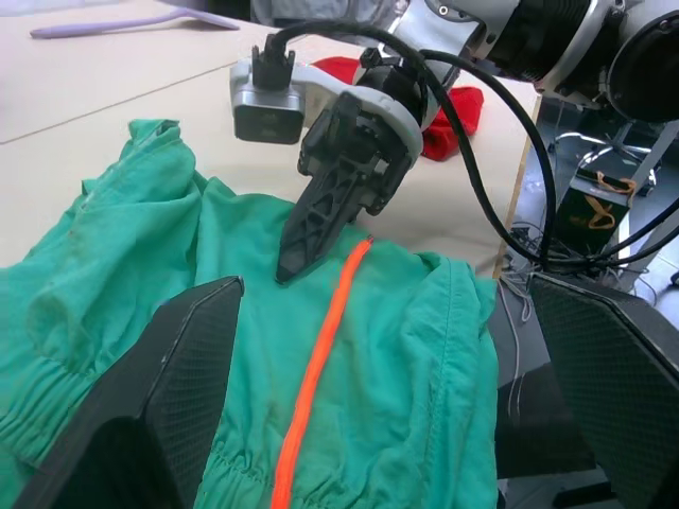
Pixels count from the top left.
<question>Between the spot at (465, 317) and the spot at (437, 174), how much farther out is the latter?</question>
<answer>About 163 mm.</answer>
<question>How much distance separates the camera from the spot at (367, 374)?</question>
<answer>About 175 mm.</answer>
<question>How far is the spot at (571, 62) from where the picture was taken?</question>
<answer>About 248 mm.</answer>
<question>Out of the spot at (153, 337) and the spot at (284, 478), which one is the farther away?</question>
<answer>The spot at (284, 478).</answer>
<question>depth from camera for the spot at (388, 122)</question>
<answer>About 228 mm.</answer>
